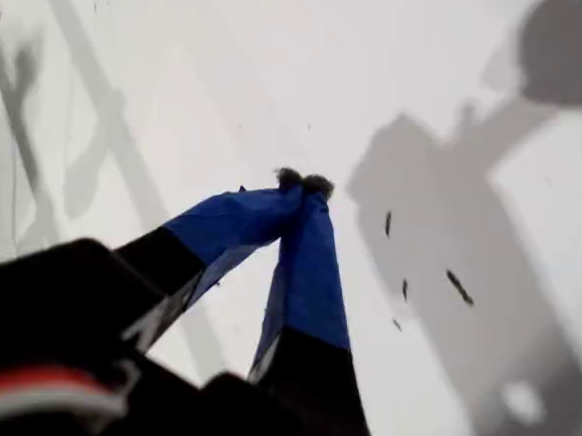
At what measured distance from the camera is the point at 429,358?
9.47 inches

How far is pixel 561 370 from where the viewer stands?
0.208 m

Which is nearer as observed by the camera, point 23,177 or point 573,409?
point 573,409

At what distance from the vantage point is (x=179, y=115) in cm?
31.8

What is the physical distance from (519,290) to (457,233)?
35 millimetres

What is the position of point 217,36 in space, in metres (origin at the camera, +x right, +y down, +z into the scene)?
(-0.044, -0.109, 0.292)

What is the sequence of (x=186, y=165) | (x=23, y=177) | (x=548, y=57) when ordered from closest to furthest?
(x=548, y=57), (x=186, y=165), (x=23, y=177)

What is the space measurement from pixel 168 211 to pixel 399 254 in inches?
6.64

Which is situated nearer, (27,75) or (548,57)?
(548,57)

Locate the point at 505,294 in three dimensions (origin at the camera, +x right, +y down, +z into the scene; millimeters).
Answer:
(95, 34, 217)

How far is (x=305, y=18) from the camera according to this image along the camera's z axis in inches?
10.08

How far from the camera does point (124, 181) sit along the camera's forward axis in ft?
1.177

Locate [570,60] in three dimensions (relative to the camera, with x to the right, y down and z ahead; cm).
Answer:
(10.9, -6.1, 19.2)

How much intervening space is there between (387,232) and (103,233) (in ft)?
0.775

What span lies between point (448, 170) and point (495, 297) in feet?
0.199

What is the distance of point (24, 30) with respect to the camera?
1.339 feet

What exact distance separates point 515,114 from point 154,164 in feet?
0.758

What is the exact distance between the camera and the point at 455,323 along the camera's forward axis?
23.1 centimetres

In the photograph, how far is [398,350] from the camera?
0.250m

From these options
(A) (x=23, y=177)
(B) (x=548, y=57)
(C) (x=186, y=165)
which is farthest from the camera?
(A) (x=23, y=177)

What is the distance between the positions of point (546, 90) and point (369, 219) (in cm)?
9.7

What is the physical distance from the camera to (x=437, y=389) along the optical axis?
240mm

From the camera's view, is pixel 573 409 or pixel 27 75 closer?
pixel 573 409
